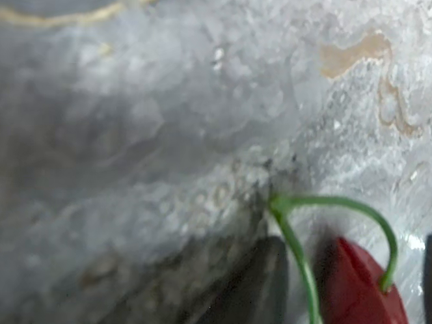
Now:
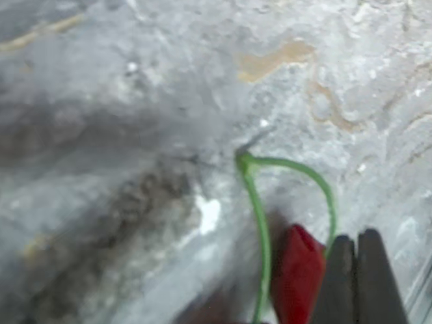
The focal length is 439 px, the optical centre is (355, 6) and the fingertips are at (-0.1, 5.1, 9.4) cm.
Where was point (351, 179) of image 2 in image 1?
[403, 188]
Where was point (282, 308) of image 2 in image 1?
out of view
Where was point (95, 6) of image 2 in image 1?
out of view
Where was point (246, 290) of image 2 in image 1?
[298, 315]
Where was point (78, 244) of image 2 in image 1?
[142, 266]
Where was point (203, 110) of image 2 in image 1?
[283, 109]
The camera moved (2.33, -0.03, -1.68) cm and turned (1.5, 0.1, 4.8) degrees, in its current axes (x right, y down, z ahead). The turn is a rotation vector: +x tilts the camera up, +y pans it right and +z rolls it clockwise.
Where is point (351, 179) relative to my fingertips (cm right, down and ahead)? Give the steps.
Match in image 1: (403, 188)
Lens distortion: small
Corrected for the turn = (403, 188) rotated by (-1.5, -0.1, -4.8) degrees = (418, 197)
Parallax in x = 418 - 351 = 67 px
Pixels from centre = 418 - 355 = 63 px
Depth = (focal length × move right - pixels from centre × move ahead) / parallax = (439 × 2.33 - 63 × (-1.68)) / 67 = (1022.87 - (-105.84)) / 67 = 1128.71 / 67 = 16.8 cm
Right of the camera ≈ -0.1 cm
Down from the camera ≈ 6.2 cm
Offset = (right, down, depth) - fingertips = (-0.1, 6.2, 16.8) - (-0.1, 5.1, 9.4) = (0.0, 1.1, 7.4) cm
Would closing now pinch that exact spot? no
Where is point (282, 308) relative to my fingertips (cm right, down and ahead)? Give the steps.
Match in image 1: out of view, so can't triangulate
Estimated depth ≈ 12.4 cm
Right of the camera ≈ -2.1 cm
Down from the camera ≈ 8.0 cm
Offset = (right, down, depth) - fingertips = (-2.1, 8.0, 12.4) - (-0.1, 5.1, 9.4) = (-2.0, 2.9, 3.0) cm
Would closing now pinch that exact spot? no
